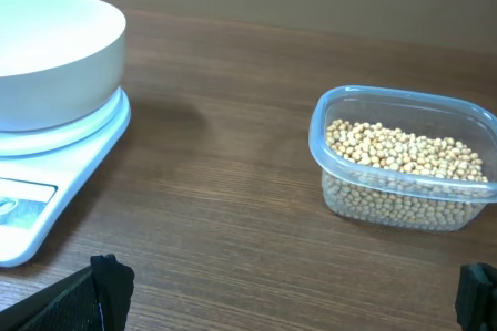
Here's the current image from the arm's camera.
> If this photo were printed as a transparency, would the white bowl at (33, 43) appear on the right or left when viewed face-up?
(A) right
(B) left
B
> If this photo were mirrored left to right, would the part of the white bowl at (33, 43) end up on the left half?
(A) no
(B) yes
A
